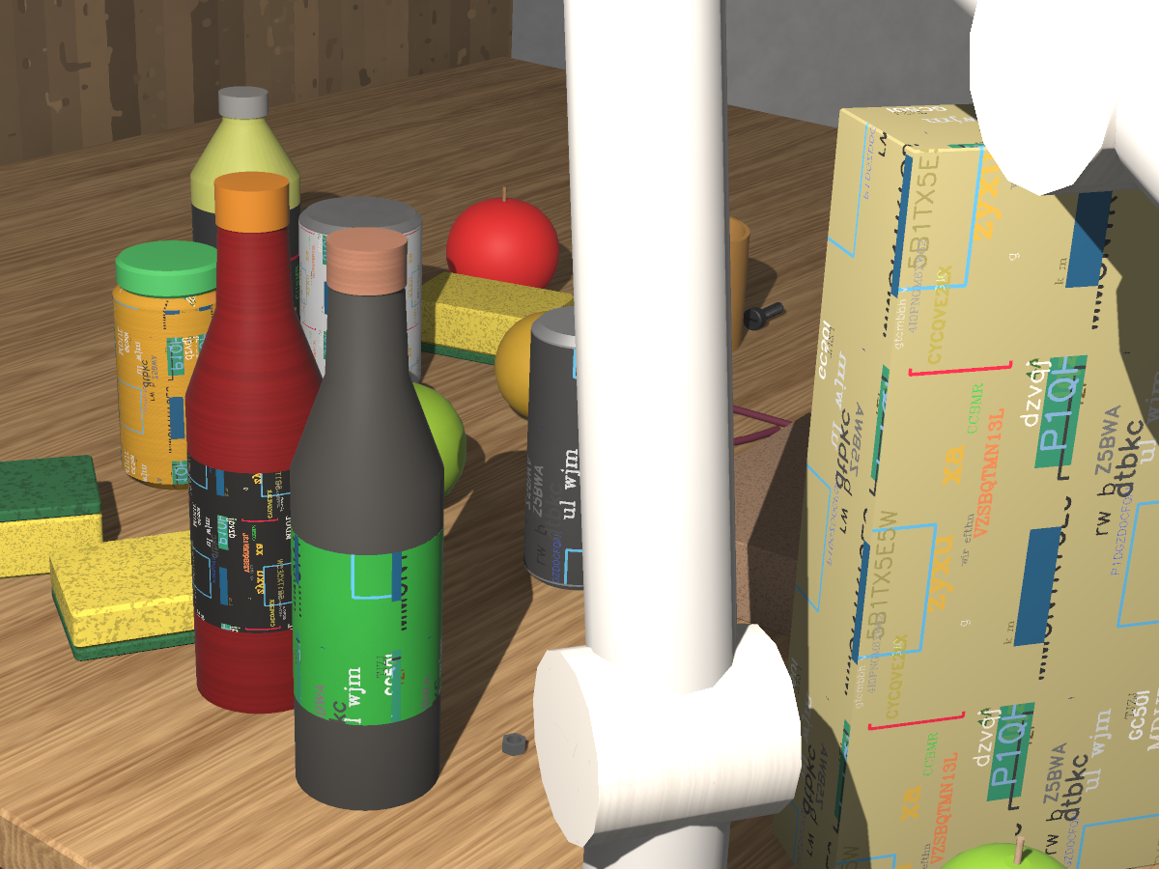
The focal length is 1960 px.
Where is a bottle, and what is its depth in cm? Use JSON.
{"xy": [367, 547], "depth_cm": 74.2}
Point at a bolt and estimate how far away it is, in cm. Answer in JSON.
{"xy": [760, 316], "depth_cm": 132.9}
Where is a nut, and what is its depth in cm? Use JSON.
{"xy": [514, 743], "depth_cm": 82.9}
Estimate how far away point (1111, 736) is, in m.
0.742
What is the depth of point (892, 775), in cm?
71.8
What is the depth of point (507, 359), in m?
1.141
